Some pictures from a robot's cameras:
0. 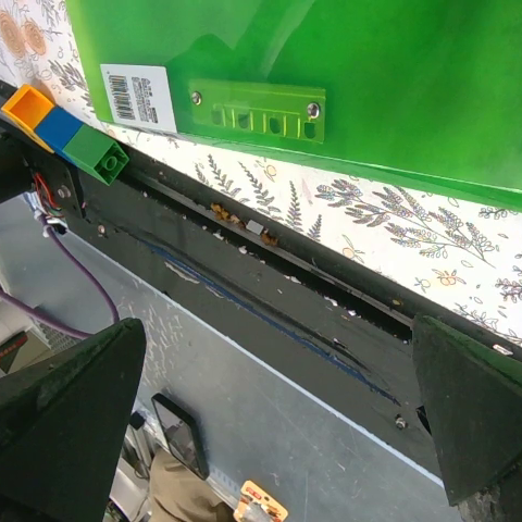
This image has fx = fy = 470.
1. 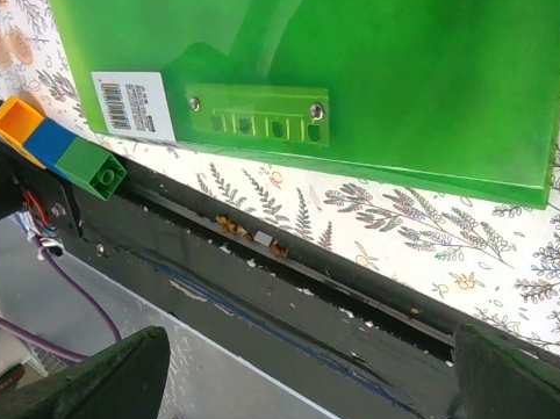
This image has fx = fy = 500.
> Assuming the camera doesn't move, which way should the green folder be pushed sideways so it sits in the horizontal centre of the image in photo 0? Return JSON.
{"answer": "left"}
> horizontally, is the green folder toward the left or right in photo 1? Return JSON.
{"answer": "right"}
